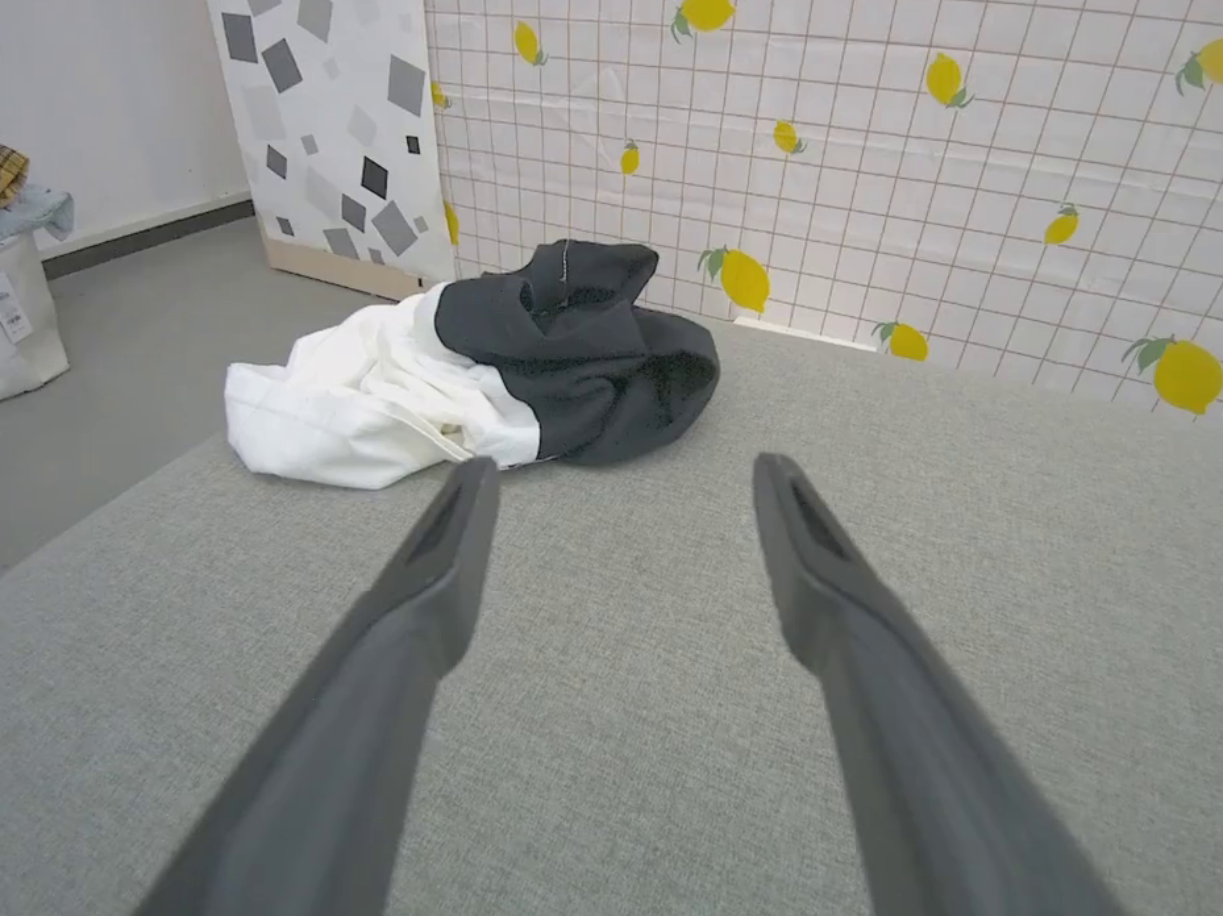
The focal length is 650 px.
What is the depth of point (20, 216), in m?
1.001
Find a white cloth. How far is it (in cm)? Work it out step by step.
Pixel: (377, 406)
Endpoints: (237, 452), (496, 369)
Span in the image = sqrt((496 - 237)^2 + (452 - 369)^2) = 272 px
Real span ≈ 13.9 cm
Distance from the camera = focal length * real span / span in the image = 650 * 13.9 / 272 = 33.2 cm
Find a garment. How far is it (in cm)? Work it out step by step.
Pixel: (518, 370)
Endpoints: (225, 392), (711, 338)
Span in the image = sqrt((711 - 225)^2 + (392 - 338)^2) = 489 px
Real span ≈ 25.9 cm
Distance from the camera = focal length * real span / span in the image = 650 * 25.9 / 489 = 34.4 cm
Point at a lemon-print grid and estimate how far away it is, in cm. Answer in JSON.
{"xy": [893, 221], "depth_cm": 85.0}
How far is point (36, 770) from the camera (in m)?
0.213
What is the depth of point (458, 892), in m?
0.186
